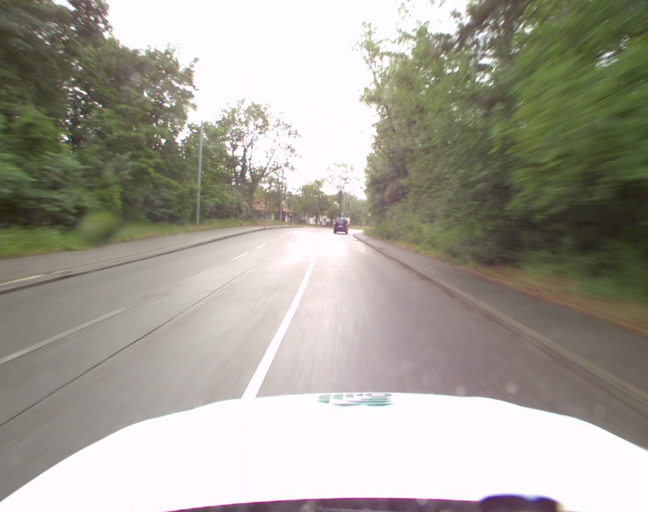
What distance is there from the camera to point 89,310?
26.1ft

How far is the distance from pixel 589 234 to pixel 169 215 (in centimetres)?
2964

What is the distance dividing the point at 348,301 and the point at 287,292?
154 cm

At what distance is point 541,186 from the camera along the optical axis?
732 centimetres

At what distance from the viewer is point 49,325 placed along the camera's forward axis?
691 centimetres

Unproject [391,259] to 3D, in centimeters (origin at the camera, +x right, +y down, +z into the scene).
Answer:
(262, 11, 1749)

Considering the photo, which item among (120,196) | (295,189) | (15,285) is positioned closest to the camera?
(15,285)

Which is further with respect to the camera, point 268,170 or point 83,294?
point 268,170

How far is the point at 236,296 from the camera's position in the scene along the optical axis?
30.0ft

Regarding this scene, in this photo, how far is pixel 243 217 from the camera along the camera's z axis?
173 feet

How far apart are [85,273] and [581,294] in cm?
1164

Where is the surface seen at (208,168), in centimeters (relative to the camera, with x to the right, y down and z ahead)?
(-994, -754, 3975)

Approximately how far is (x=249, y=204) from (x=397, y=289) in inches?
1933

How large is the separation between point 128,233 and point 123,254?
6646mm

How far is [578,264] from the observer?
871 centimetres

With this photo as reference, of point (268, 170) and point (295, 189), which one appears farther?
point (295, 189)

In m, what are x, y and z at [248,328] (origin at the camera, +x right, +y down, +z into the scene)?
(-1.03, 0.98, 6.53)

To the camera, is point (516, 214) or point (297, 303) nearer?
point (297, 303)

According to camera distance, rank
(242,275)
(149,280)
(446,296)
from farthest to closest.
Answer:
(242,275) > (149,280) > (446,296)

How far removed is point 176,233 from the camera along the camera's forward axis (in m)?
29.2

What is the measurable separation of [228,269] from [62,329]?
23.5ft

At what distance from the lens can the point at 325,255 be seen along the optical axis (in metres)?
19.1

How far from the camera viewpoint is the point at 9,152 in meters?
20.1
